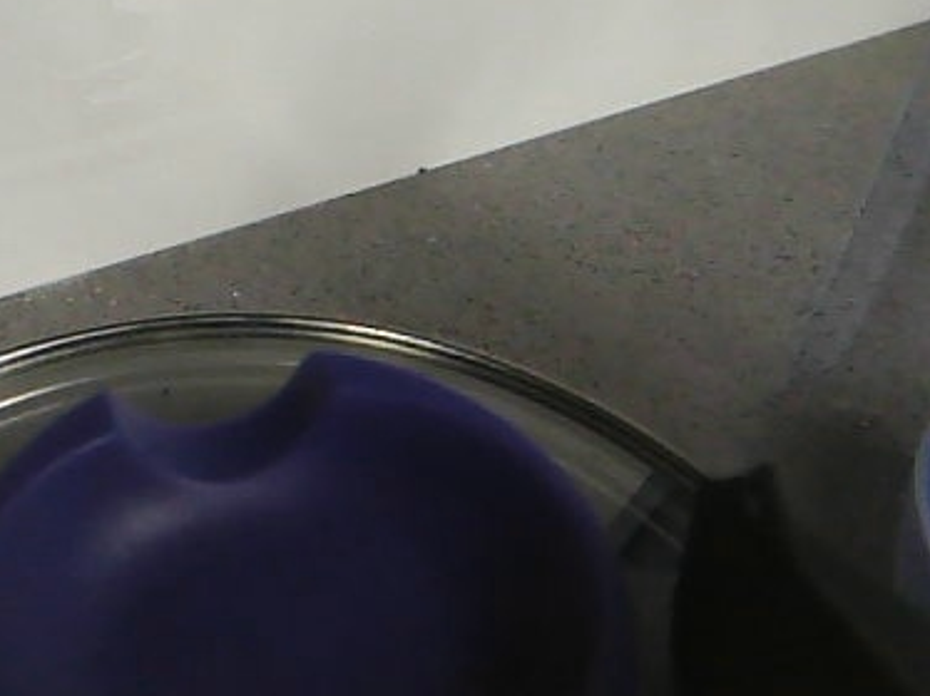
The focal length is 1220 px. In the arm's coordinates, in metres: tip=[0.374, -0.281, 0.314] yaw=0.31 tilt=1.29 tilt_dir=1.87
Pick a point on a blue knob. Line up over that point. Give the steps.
Blue knob: pixel (289, 635)
Where the gripper would land: (332, 557)
Error right in the picture ~ -0.005 m
Error up in the picture ~ -0.011 m
Picture right, in the arm's axes = (cos(yaw), sin(yaw)) = (cos(0.31), sin(0.31)) = (0.952, 0.305)
Picture up, in the arm's axes = (-sin(yaw), cos(yaw)) = (-0.305, 0.952)
Move = error right * picture right + error up * picture up = -0.005 * (0.952, 0.305) + (-0.011) * (-0.305, 0.952) = (-0.001, -0.012) m
New position = tip + move = (0.374, -0.281) + (-0.001, -0.012) = (0.373, -0.293) m
Length of the move = sqrt((-0.001)**2 + (-0.012)**2) = 0.012 m
Lined up to begin with (within 0.02 m)? 0.012 < 0.02, so yes
